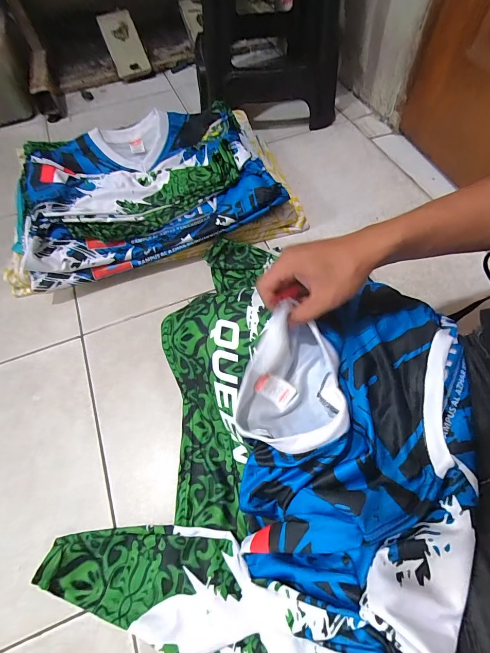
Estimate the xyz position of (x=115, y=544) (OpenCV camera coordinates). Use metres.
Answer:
(-0.169, 0.283, 0.420)

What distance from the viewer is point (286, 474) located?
0.367m

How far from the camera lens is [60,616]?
15.38 inches

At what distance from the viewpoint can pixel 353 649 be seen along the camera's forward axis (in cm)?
27.6

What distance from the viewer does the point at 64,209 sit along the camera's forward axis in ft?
1.943

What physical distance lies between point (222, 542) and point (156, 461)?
0.463 ft

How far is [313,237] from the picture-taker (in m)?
0.699

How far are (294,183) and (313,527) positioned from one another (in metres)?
0.698

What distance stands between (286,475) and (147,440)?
0.754ft

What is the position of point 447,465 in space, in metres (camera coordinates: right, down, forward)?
(0.197, 0.135, 0.316)

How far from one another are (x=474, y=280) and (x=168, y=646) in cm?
71.4

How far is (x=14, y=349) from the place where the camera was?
0.564 meters

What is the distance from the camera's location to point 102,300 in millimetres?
608

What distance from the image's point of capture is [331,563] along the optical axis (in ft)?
1.092

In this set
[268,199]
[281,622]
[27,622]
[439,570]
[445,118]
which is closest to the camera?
[439,570]

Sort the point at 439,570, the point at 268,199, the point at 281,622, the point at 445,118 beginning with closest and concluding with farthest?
the point at 439,570 < the point at 281,622 < the point at 268,199 < the point at 445,118

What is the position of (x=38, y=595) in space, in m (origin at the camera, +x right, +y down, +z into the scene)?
(-0.256, 0.333, 0.401)

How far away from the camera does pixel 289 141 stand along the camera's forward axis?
0.845 m

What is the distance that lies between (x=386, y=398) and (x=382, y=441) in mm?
47

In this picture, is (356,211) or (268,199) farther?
(356,211)

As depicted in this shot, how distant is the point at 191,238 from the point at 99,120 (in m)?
0.649

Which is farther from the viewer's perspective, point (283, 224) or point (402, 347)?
point (283, 224)

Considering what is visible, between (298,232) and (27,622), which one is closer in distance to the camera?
(27,622)
